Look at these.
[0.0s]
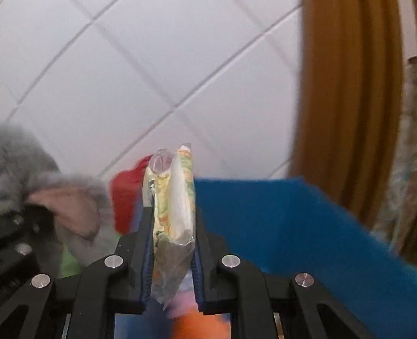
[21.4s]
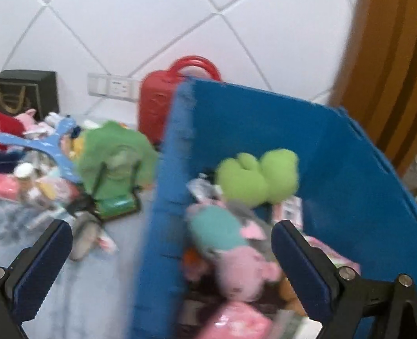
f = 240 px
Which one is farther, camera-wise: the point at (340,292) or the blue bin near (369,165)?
Comparing the blue bin near (369,165) and the point at (340,292), the more distant object is the blue bin near (369,165).
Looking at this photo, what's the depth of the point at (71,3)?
The estimated depth of the point at (71,3) from the camera is 0.523 m.
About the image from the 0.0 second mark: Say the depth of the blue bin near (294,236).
The estimated depth of the blue bin near (294,236) from the camera is 0.560 m.
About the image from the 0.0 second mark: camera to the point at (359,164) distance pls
The point at (359,164) sits 0.736 m from the camera.
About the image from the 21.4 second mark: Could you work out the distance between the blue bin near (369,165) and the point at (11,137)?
The distance of the blue bin near (369,165) from the point at (11,137) is about 0.760 m.
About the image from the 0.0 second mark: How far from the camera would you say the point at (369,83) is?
From the lens, the point at (369,83) is about 0.648 m away.
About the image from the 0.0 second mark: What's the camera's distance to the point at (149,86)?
The point at (149,86) appears at a camera distance of 0.698 m.
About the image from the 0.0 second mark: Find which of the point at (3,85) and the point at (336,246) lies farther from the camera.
Of the pair the point at (3,85) and the point at (336,246), the one farther out is the point at (3,85).
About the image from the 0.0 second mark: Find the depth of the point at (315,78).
The range from the camera to the point at (315,78) is 0.655 m.
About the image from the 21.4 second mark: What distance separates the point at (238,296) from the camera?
The estimated depth of the point at (238,296) from the camera is 0.289 m.
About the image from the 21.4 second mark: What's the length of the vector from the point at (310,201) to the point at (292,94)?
The actual distance between the point at (310,201) and the point at (292,94) is close to 0.357 m.
